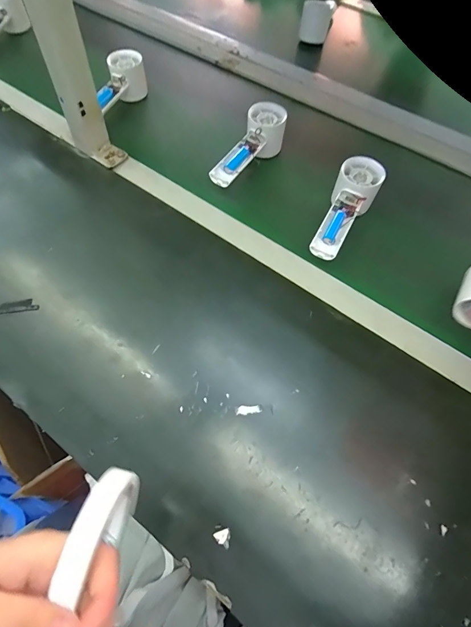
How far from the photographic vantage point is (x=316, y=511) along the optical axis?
313mm

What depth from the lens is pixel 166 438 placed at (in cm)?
33.8

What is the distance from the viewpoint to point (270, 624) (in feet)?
0.91

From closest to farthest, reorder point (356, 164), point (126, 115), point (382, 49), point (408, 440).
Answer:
point (408, 440) < point (356, 164) < point (126, 115) < point (382, 49)

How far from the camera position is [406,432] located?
0.35m

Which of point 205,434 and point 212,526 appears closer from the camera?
point 212,526

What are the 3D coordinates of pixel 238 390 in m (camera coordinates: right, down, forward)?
(0.004, 0.083, 0.361)

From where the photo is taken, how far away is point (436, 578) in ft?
0.96

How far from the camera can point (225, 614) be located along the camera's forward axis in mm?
398

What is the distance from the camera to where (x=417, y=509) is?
314 millimetres

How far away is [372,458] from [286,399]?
0.327ft

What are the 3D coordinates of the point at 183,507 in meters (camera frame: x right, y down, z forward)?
(-0.048, 0.182, 0.311)

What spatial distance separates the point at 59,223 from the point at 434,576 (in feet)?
1.87

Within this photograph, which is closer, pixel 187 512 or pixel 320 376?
pixel 187 512

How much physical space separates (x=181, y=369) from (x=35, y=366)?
164 millimetres

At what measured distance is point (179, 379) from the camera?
367 millimetres

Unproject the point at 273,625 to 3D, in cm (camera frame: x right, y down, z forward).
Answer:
(3.2, 25.9, 27.7)

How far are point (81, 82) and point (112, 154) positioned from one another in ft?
0.31

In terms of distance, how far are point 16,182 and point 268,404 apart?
490 mm

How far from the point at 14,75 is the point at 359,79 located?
1026mm

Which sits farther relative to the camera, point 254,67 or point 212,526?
point 254,67

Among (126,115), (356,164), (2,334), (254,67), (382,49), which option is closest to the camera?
(2,334)

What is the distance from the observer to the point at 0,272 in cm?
42.0
